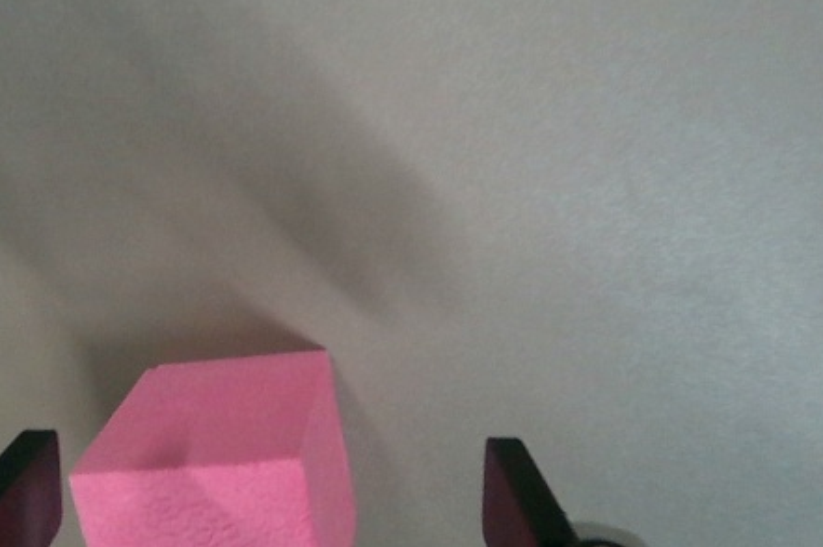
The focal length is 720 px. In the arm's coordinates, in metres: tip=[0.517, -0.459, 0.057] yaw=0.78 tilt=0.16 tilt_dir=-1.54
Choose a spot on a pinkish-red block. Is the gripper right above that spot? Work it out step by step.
Pinkish-red block: at (220, 510)
Going straight down, the gripper lands at: (279, 452)
Gap right in the image ≈ -0.014 m
Gap up in the image ≈ -0.014 m
Image right, in the arm's axes = (cos(yaw), sin(yaw)) = (cos(0.78), sin(0.78)) = (0.711, 0.703)
Image up, in the arm's axes = (-sin(yaw), cos(yaw)) = (-0.703, 0.711)
Move = gap right × image right + gap up × image up = -0.014 × (0.711, 0.703) + (-0.014) × (-0.703, 0.711) = (0.000, -0.020) m
Goal = tip + move = (0.517, -0.459) + (0.000, -0.020) = (0.517, -0.479) m
Length of the move = √(0.000² + (-0.020)²) = 0.02000 m
Lined up (within 0.02 m)? 0.02000 ≥ 0.02, so no
